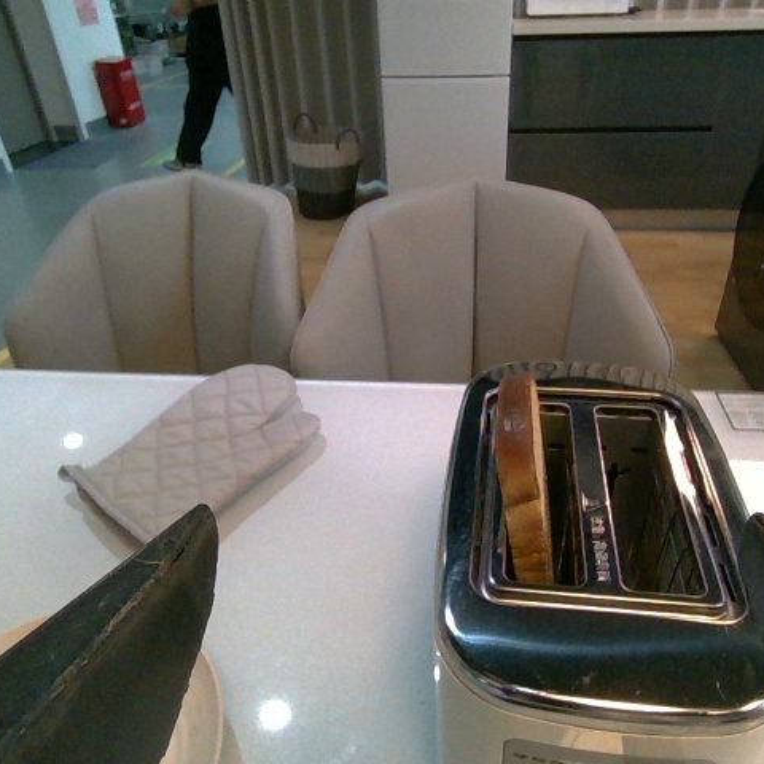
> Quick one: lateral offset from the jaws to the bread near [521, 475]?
right: 0.037 m
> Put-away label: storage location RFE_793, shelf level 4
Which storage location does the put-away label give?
The label gives storage location RFE_793.
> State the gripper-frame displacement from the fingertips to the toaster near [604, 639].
right: 0.065 m, down: 0.148 m and forward: 0.097 m
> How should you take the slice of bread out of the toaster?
Grip it lightly by the part sticking out and lift it straight up so it doesn't tear or crumble.
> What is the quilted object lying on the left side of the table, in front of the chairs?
An oven mitt
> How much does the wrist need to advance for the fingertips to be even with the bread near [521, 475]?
0.165 m
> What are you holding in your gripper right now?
You aren't holding anything; your jaws are open and empty.
